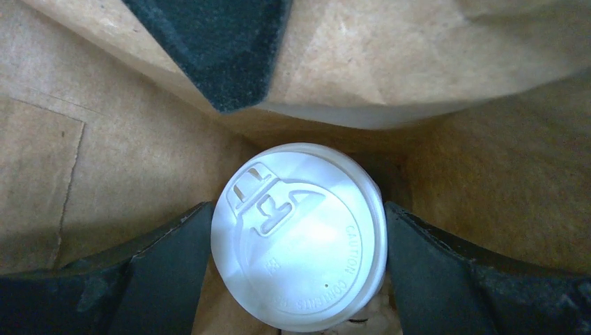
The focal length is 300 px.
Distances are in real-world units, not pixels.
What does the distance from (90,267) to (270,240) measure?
0.076 metres

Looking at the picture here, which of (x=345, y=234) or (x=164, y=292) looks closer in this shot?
(x=164, y=292)

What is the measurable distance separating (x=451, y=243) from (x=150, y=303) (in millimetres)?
91

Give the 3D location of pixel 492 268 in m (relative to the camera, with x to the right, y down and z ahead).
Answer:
(0.045, 0.022, 0.068)

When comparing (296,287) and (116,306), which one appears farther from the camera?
(296,287)

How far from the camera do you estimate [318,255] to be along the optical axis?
13.5 centimetres

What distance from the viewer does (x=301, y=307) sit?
0.138 m

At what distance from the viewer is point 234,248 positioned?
0.466 ft

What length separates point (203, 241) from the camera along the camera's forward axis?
5.18 inches

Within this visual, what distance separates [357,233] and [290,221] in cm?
3.0

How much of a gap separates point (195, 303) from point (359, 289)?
0.069 m

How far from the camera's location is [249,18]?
0.050 meters

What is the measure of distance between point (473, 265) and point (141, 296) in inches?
3.39

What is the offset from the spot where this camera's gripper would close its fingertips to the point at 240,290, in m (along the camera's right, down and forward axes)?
(-0.027, 0.039, -0.005)

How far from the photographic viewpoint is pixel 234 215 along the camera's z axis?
14.1cm

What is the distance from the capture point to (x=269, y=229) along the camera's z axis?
138mm

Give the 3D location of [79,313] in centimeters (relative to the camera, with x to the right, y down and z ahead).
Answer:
(-4.3, 2.8, 5.9)

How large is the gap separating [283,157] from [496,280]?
93 mm

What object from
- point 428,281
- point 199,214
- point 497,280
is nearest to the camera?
point 497,280

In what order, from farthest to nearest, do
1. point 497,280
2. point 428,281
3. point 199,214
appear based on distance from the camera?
point 199,214 → point 428,281 → point 497,280

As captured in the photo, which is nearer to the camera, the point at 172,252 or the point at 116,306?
the point at 116,306

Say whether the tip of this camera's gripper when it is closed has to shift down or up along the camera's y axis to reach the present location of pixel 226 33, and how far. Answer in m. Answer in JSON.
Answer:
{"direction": "up", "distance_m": 0.042}

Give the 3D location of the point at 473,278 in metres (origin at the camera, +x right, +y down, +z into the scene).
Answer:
(0.041, 0.025, 0.070)

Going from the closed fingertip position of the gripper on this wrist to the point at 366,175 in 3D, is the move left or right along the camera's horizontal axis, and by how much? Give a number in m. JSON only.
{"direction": "right", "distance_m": 0.031}

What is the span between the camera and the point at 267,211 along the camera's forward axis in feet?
0.449

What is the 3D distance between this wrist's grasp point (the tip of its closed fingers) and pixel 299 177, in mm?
22

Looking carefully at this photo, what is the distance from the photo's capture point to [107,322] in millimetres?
67
